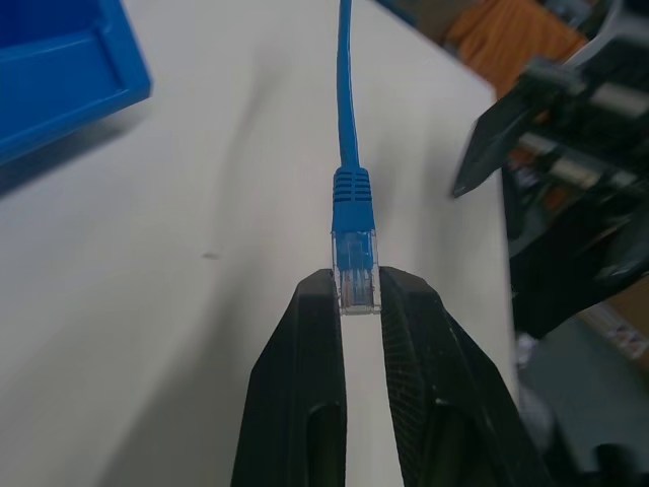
Which sits in front relative to the camera, pixel column 274, row 266 or pixel column 247, row 110?
Answer: pixel column 274, row 266
How much farther from the viewer is pixel column 409, row 208 than pixel column 566, row 152? I need it in cm. Leave out the unit.
Answer: 9.5
Is pixel column 197, row 367 nearer to the camera than pixel column 522, row 120, or the other way round?
Answer: pixel column 197, row 367
At what distance from the camera does pixel column 90, row 37 appear? I need it in cm. Leave out the unit.
Answer: 13.8
how far apart pixel column 197, row 367 and pixel column 274, row 266
I need it in cm. Leave out the unit.
Answer: 5.7
